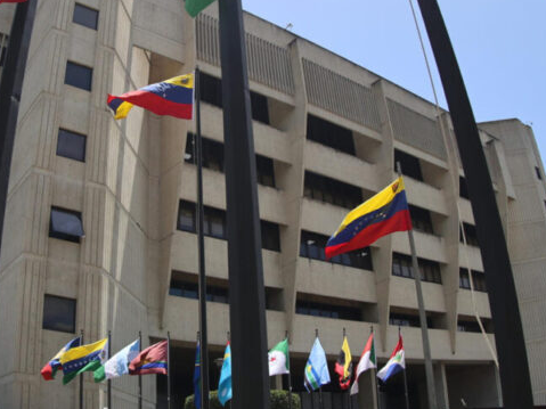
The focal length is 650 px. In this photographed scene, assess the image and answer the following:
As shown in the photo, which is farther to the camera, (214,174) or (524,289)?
(524,289)

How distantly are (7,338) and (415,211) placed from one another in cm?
2895

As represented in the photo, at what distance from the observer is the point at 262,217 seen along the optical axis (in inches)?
1342

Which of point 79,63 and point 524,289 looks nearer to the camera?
point 79,63

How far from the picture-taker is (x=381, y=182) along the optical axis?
134ft

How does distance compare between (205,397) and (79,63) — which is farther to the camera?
(79,63)

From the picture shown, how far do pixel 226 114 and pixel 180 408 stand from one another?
32734mm

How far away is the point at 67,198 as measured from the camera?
25046 millimetres

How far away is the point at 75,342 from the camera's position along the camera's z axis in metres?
22.0

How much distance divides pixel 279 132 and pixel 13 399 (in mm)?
19984

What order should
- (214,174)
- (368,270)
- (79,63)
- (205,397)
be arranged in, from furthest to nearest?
1. (368,270)
2. (214,174)
3. (79,63)
4. (205,397)

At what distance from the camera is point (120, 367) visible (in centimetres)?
1748

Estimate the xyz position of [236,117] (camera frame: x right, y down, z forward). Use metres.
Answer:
(-0.24, -0.54, 4.00)

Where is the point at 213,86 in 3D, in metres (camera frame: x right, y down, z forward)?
(-3.29, -6.39, 34.46)

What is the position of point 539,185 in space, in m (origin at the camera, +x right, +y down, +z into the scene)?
(20.54, -1.62, 54.16)

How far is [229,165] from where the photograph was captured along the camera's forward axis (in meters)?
3.94

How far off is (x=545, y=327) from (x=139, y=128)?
33.7 meters

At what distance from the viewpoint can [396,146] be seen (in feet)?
140

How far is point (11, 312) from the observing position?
23.1m

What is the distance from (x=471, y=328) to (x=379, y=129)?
14.9m

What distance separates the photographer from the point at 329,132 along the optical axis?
137 ft

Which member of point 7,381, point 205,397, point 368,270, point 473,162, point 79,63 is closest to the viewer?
point 473,162

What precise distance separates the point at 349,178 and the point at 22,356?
22.8m
